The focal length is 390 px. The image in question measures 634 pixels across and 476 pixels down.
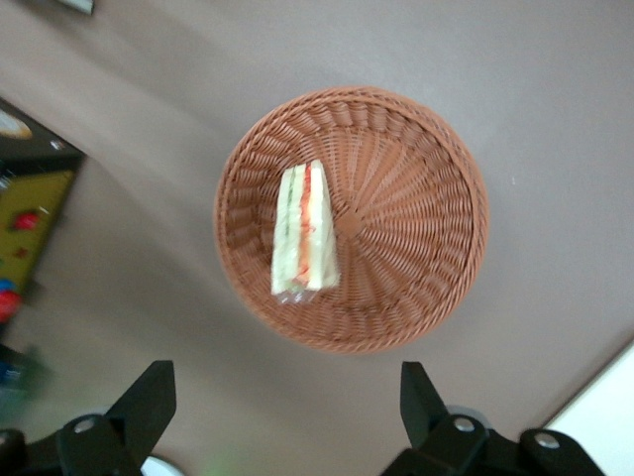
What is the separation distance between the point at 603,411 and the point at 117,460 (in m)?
0.606

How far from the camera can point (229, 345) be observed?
529mm

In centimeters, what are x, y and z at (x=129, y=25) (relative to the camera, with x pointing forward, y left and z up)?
(42.9, 21.4, 24.5)

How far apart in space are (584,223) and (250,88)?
412mm

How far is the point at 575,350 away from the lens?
480 mm

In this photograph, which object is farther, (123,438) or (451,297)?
(451,297)

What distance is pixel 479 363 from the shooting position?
1.634ft

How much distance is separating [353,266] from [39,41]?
45.0 centimetres

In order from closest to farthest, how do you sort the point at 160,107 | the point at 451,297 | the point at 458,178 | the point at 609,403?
the point at 458,178, the point at 451,297, the point at 160,107, the point at 609,403

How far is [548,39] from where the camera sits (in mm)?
392

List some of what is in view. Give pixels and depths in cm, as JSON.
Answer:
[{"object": "sandwich", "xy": [304, 230], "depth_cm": 37.8}, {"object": "basket", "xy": [417, 208], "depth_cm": 43.5}]

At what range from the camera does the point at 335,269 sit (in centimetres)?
41.0

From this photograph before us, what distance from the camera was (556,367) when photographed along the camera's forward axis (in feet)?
1.604

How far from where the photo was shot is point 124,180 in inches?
18.90

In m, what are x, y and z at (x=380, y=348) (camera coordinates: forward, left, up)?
(0.445, -0.071, -0.122)

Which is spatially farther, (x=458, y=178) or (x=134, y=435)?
(x=458, y=178)

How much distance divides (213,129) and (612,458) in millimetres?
668

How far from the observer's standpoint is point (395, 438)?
1.780 feet
